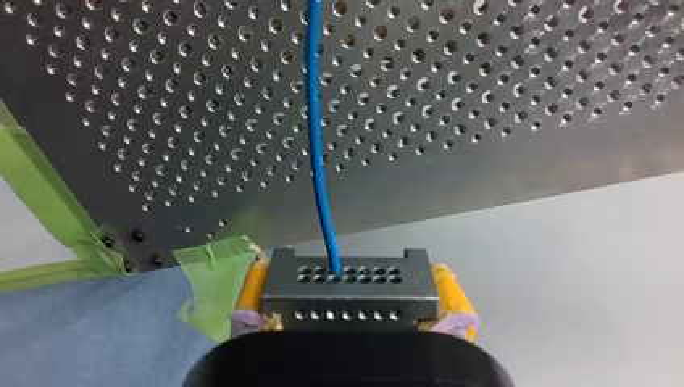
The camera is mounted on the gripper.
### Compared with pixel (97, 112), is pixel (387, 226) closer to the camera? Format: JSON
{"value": false}

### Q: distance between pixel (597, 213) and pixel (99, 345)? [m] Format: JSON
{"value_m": 0.519}

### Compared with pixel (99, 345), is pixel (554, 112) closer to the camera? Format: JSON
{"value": true}

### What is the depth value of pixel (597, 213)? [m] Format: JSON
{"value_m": 0.391}

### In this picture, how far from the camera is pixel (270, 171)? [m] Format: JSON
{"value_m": 0.369}

